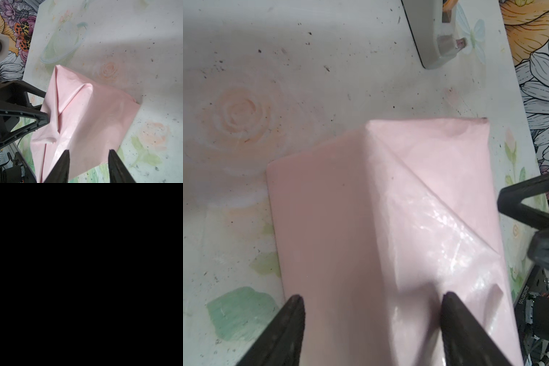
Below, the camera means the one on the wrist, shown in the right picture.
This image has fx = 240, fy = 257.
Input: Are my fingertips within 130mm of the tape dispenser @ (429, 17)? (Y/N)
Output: N
